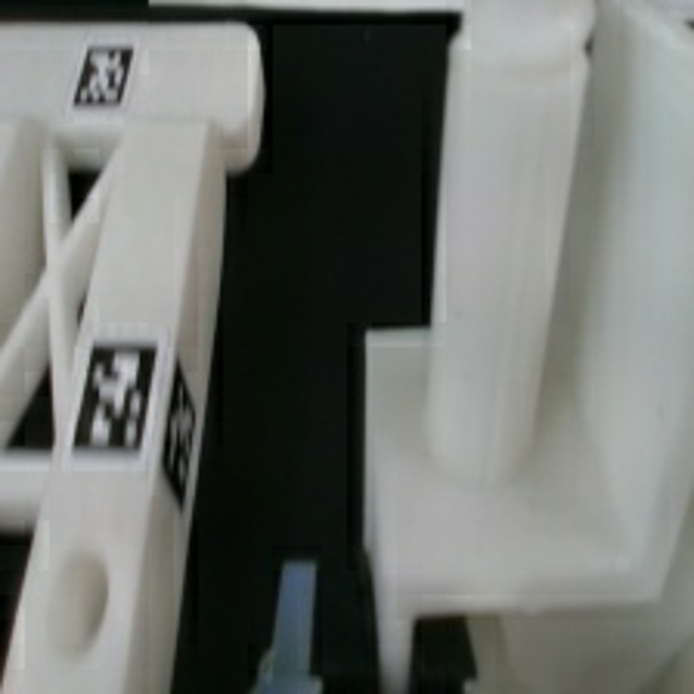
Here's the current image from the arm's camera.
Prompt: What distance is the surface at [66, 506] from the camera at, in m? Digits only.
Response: 0.132

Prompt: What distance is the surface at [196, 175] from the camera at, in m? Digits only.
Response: 0.171

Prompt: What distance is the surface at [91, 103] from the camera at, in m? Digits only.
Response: 0.193

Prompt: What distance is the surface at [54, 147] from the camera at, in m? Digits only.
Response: 0.190

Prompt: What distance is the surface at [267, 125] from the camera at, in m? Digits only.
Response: 0.216

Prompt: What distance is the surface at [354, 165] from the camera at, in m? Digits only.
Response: 0.207

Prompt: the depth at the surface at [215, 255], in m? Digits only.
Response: 0.183

